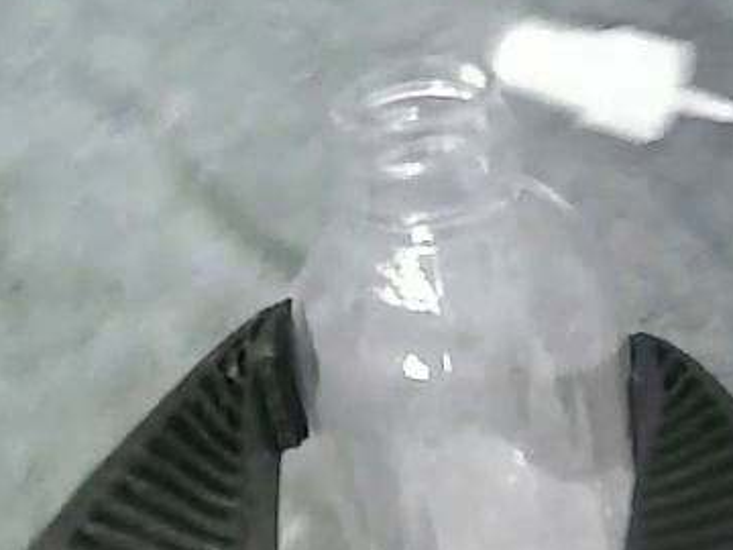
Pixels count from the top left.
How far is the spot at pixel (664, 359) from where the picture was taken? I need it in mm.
Approximately 122 mm.

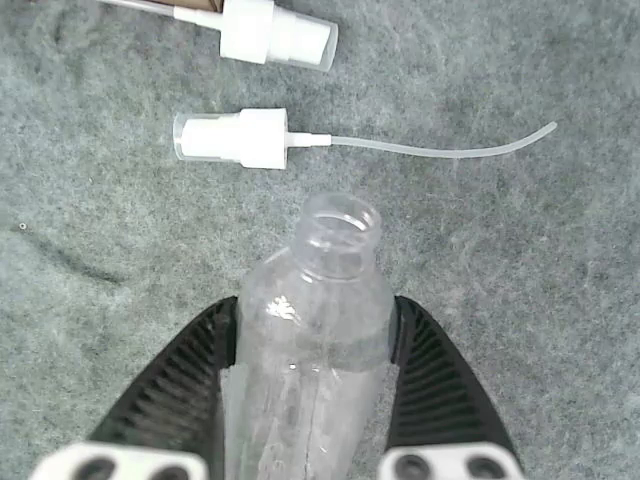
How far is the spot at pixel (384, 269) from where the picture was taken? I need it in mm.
Approximately 207 mm.

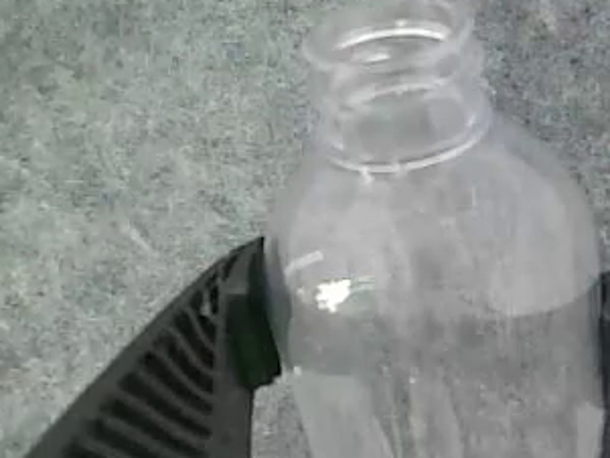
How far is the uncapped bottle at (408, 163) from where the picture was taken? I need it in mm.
Approximately 128 mm.

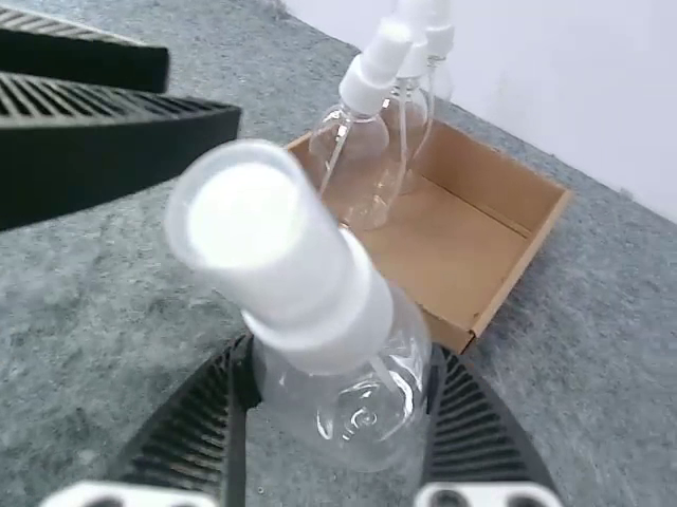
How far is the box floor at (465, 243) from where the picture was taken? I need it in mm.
Approximately 361 mm.

